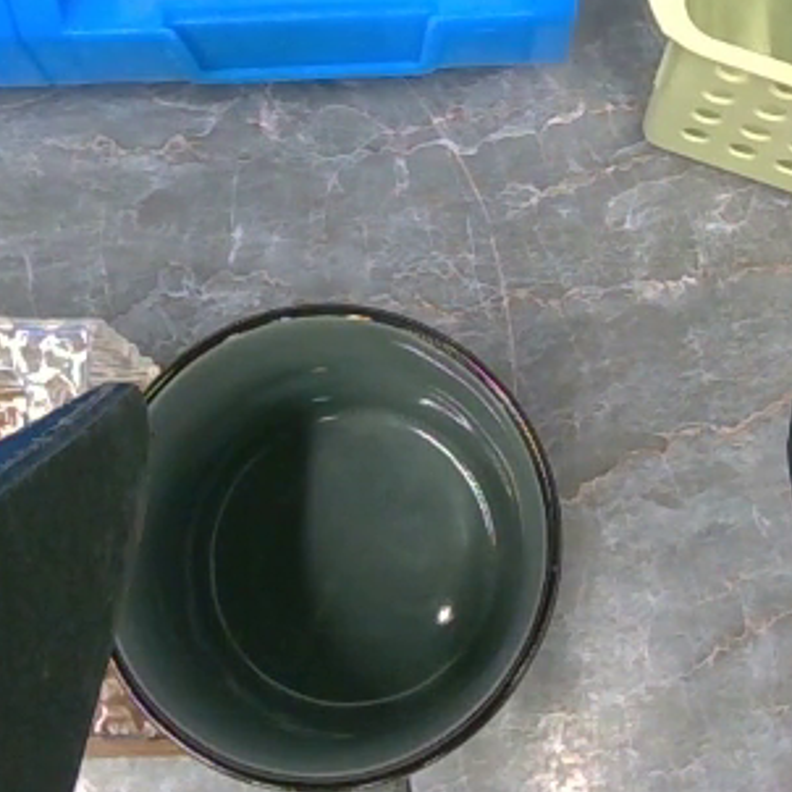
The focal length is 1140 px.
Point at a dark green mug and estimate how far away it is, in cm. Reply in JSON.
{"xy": [350, 523], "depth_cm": 29.0}
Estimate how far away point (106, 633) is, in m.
0.131
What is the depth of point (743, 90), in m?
0.300
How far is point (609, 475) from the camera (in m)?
0.334
